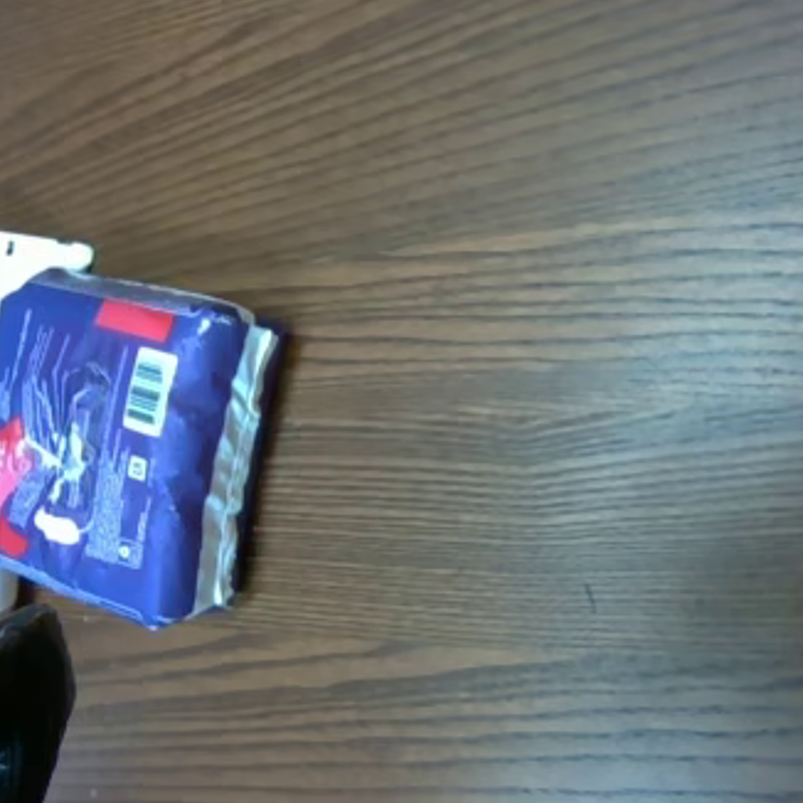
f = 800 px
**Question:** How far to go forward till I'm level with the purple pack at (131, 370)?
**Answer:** 213 mm

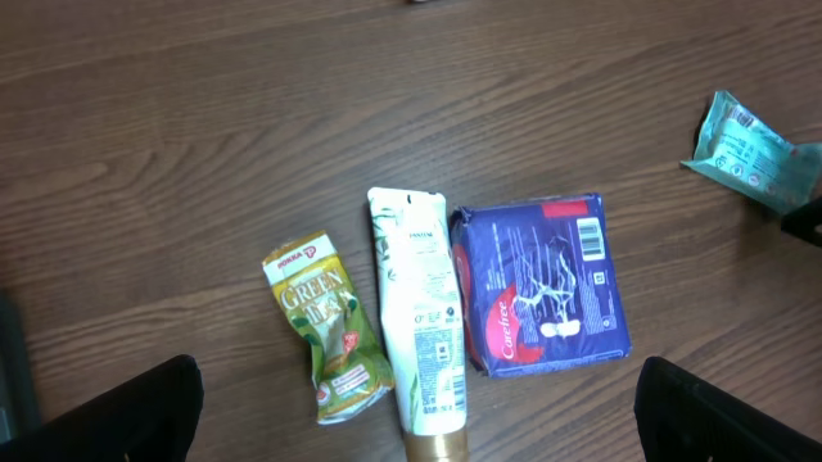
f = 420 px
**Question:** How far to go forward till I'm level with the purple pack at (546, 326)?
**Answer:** 174 mm

